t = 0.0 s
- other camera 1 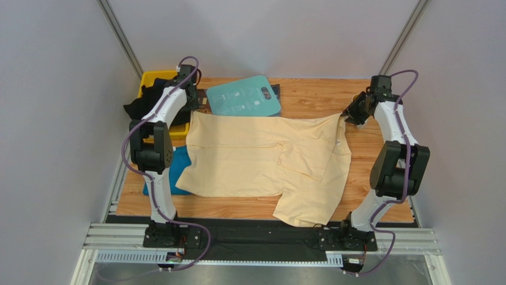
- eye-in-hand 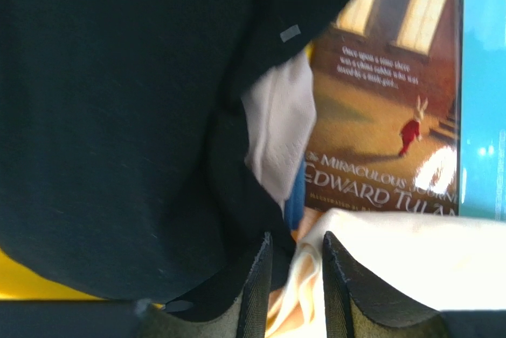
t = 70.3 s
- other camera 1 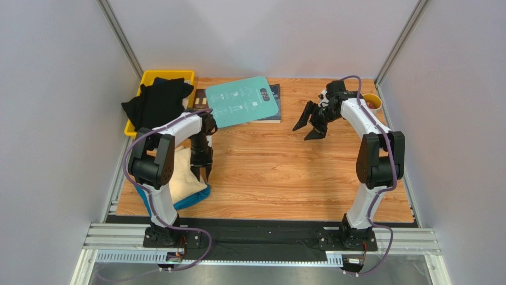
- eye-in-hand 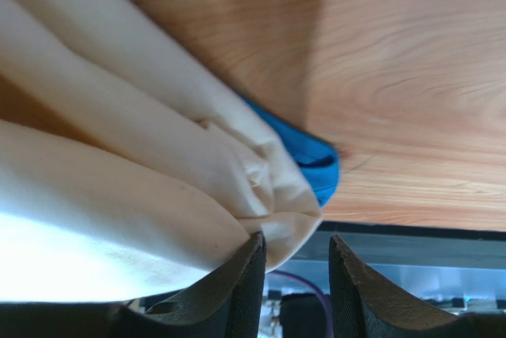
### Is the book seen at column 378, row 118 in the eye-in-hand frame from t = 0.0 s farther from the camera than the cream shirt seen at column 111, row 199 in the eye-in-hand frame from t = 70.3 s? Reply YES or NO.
YES

